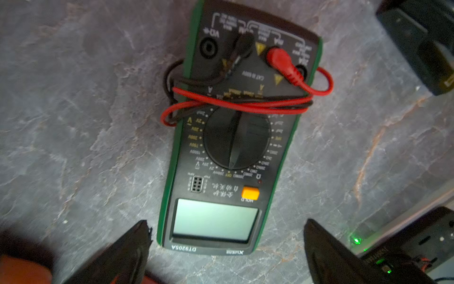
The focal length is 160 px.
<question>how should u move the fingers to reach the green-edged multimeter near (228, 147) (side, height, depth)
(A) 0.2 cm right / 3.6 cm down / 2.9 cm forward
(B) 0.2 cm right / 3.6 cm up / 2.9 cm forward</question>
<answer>(B)</answer>
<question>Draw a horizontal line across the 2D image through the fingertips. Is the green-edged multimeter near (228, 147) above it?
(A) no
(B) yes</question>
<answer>(B)</answer>
